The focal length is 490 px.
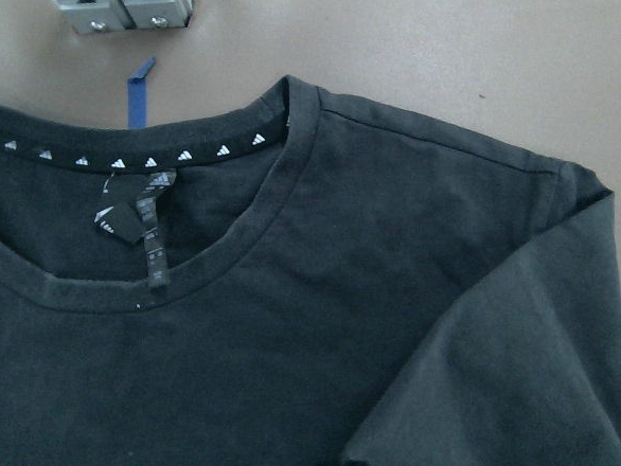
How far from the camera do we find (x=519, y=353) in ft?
0.73

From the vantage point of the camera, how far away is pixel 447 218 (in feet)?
0.81

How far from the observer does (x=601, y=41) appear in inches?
10.55

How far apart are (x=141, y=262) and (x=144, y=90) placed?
0.311 ft

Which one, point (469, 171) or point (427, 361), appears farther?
point (469, 171)

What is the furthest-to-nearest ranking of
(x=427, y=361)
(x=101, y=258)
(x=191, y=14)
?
(x=191, y=14) → (x=101, y=258) → (x=427, y=361)

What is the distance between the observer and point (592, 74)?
0.26 meters

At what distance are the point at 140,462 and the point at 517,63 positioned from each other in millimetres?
278

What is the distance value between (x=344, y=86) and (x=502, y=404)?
0.17m

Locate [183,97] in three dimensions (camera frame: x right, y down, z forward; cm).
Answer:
(-6.9, -7.3, 26.4)

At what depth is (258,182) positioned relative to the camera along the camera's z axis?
0.25 meters

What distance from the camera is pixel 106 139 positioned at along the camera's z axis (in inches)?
10.05

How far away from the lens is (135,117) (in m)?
0.26

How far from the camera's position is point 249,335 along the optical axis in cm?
23.7

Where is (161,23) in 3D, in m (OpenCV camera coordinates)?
(-0.081, -0.114, 0.264)

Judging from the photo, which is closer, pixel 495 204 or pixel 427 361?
pixel 427 361

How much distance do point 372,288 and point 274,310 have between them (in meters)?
0.05

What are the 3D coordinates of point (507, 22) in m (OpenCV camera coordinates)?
(0.109, -0.116, 0.271)

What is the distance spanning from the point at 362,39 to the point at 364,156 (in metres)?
0.07

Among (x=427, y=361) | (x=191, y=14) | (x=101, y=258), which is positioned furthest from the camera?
(x=191, y=14)

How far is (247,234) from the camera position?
246mm

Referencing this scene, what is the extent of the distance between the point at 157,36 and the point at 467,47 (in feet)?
0.56

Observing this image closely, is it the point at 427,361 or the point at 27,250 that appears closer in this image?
the point at 427,361
